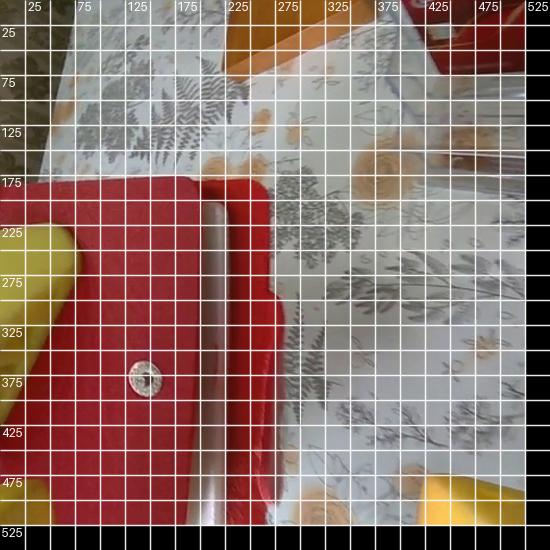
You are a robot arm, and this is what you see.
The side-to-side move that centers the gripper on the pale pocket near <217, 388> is 0.004 m left.
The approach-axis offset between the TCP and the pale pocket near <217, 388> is 0.040 m.
